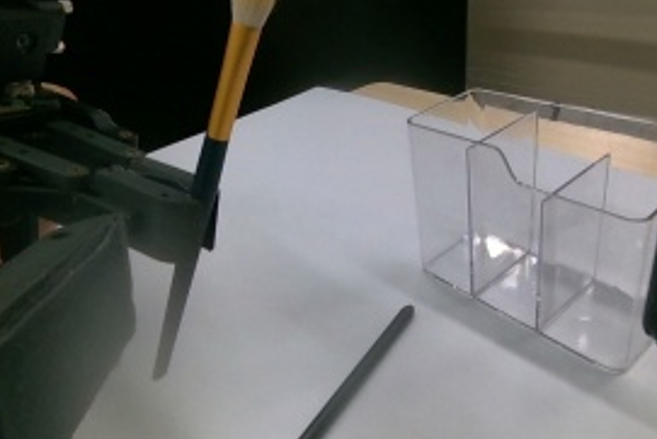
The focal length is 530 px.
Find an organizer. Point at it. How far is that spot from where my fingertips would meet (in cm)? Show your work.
Where the fingertips would meet: at (379, 235), depth ≈ 11.2 cm
Organizer: at (568, 190), depth ≈ 24.2 cm
Ahead = object depth − fingertip depth = 24.2 − 11.2 = 13.0 cm
Right of the fingertips ≈ 9.8 cm
Down from the fingertips ≈ -1.1 cm
Straight-line distance = √(ahead² + right² + down²) = √(13.0² + 9.8² + (-1.1)²) = 16.3 cm
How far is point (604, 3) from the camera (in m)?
1.373
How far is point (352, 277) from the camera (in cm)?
33.3
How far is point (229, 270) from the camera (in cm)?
36.0
